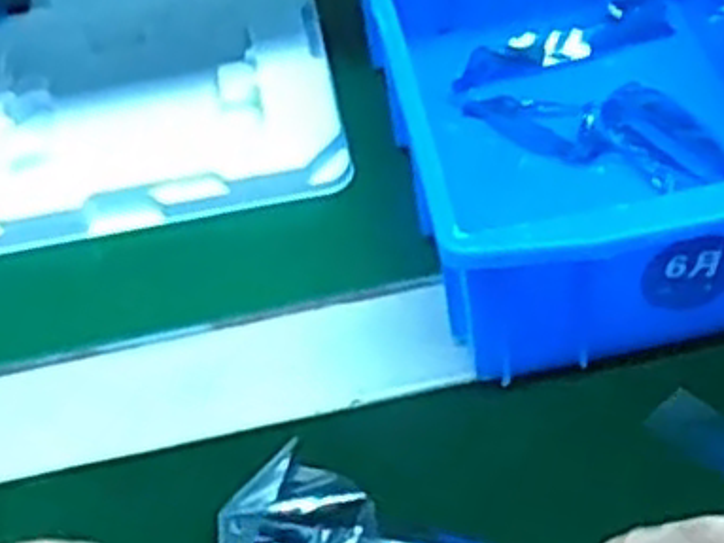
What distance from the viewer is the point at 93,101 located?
49.0cm

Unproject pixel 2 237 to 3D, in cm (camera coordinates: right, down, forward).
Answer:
(-11.8, -1.1, 43.4)

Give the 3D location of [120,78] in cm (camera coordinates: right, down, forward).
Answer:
(-9.0, -7.2, 49.5)

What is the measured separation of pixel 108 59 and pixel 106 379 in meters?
0.16

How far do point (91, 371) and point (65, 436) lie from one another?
0.02m

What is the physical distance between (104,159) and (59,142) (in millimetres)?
21

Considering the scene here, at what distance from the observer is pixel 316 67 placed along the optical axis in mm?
468

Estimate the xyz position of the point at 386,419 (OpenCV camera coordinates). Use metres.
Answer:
(0.008, 0.044, 0.373)

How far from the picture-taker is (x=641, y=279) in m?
0.34

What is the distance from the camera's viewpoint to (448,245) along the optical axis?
1.060 feet

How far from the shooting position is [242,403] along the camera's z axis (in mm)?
380

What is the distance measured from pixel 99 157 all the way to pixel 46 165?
0.02 meters

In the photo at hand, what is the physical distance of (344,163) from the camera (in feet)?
1.45

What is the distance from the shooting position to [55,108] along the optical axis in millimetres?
486

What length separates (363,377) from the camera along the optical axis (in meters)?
0.38

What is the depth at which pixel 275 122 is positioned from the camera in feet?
1.47

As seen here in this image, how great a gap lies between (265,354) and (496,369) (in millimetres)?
76
